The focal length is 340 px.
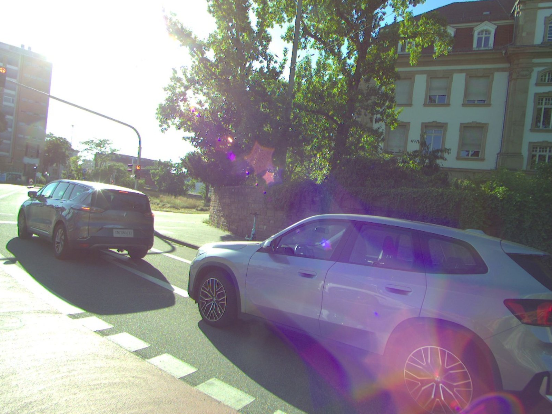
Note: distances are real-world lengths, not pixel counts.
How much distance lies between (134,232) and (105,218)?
0.72 metres

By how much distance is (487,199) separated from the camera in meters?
8.73

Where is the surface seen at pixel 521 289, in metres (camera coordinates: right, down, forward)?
(1.93, 0.62, 2.63)

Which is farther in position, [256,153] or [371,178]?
[256,153]

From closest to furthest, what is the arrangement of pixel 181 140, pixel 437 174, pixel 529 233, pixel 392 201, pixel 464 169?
pixel 529 233 < pixel 392 201 < pixel 437 174 < pixel 181 140 < pixel 464 169

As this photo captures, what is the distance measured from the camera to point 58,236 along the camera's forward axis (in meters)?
7.27

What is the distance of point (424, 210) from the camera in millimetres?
9593

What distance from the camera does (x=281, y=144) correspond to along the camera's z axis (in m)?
15.2

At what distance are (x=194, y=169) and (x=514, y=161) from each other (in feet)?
78.5

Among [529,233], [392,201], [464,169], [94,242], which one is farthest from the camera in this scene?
[464,169]

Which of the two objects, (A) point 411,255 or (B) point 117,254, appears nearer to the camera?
(A) point 411,255

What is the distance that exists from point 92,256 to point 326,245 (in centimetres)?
582

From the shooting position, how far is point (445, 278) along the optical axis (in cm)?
287

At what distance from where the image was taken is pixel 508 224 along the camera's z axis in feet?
27.3

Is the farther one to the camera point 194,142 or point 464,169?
point 464,169

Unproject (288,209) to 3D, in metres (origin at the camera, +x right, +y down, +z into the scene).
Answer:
(0.51, 0.08, 13.34)

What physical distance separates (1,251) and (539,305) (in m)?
9.15

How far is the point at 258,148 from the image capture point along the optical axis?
16.9 meters

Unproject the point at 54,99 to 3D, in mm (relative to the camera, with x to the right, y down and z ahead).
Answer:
(-10541, -4915, 16514)

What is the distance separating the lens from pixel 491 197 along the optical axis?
8.69m

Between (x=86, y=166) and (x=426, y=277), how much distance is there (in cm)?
5822

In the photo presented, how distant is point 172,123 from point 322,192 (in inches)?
317

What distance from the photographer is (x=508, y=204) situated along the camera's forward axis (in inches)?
331
